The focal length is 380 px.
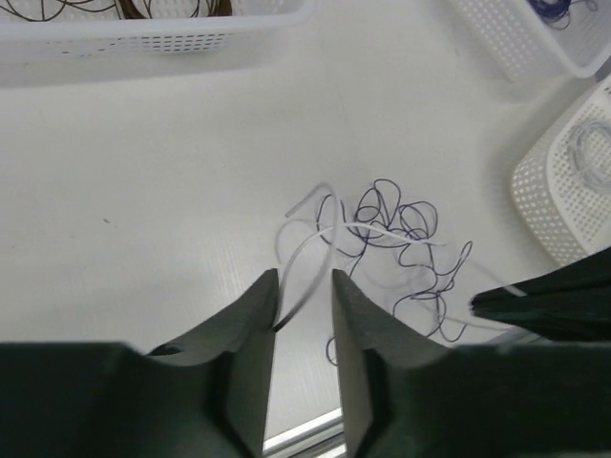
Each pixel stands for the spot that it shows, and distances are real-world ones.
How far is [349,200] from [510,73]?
34.6 centimetres

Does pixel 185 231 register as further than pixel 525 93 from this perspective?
No

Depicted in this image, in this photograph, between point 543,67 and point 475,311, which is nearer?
point 475,311

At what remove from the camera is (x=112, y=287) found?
37.6 cm

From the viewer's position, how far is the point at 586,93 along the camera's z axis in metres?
0.564

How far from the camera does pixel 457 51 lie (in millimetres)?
559

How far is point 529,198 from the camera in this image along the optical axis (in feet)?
1.681

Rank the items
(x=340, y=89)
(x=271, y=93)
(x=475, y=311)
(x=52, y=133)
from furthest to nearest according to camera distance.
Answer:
(x=340, y=89)
(x=271, y=93)
(x=52, y=133)
(x=475, y=311)

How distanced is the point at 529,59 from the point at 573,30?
0.637 feet

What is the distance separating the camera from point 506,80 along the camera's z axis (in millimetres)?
583

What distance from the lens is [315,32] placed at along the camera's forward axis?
486 mm

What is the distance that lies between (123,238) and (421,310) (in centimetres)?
36.5

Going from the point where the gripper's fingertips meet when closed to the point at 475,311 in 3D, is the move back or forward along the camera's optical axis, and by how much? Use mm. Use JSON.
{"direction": "forward", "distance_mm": 77}

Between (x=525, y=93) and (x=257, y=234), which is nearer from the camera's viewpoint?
(x=257, y=234)

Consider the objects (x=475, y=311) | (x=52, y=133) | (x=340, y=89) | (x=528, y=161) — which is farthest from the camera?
(x=528, y=161)

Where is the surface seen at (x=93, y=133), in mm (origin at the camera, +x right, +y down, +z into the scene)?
(-224, -106, 387)

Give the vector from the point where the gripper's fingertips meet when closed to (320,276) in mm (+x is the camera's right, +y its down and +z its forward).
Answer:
(17, 32, 298)

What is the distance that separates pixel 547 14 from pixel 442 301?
1.700 feet

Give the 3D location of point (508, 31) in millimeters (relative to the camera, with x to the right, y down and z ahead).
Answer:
(279, -283, 514)

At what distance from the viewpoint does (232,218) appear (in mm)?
423

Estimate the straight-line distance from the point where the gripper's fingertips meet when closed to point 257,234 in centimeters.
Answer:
28.6

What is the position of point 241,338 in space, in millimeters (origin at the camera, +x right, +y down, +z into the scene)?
(-14, 22, 80)

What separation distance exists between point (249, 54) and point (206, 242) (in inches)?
9.24

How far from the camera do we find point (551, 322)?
20.9cm

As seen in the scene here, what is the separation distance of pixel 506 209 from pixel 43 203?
0.586 metres

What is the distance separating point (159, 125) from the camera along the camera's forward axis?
41.0cm

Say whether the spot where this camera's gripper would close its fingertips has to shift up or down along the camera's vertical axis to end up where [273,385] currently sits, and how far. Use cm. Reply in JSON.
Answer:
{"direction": "down", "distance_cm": 15.0}
